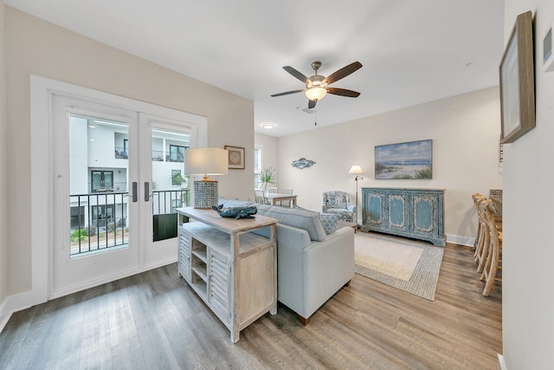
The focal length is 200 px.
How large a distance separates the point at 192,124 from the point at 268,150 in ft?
11.8

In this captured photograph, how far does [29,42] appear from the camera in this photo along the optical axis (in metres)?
1.82

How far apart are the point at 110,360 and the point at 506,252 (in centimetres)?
251

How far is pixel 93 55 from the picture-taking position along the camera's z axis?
2.13 metres

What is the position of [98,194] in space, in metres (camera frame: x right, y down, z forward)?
(-2.04, 0.11, 2.25)

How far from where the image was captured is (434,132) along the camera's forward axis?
369 cm

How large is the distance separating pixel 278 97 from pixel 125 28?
221 cm

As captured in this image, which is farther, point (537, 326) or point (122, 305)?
point (122, 305)

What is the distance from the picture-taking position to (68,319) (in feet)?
5.41

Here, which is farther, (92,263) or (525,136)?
(92,263)

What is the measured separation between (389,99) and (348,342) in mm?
3816

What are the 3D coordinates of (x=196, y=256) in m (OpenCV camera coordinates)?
(-0.82, 0.73, 2.00)

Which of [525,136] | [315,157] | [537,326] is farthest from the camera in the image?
[315,157]

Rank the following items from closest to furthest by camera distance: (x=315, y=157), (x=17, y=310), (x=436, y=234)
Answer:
(x=17, y=310) → (x=436, y=234) → (x=315, y=157)

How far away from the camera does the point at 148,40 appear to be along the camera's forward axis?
2.14 metres

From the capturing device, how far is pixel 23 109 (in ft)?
5.83

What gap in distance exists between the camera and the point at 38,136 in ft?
5.98

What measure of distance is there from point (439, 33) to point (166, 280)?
13.0 feet

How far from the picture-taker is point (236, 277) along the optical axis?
1.38 metres

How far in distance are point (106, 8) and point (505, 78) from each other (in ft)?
9.74

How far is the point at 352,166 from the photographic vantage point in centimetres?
468

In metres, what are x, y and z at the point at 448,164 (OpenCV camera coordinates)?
(3.14, -0.38, 3.59)

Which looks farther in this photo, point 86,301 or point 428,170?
point 428,170
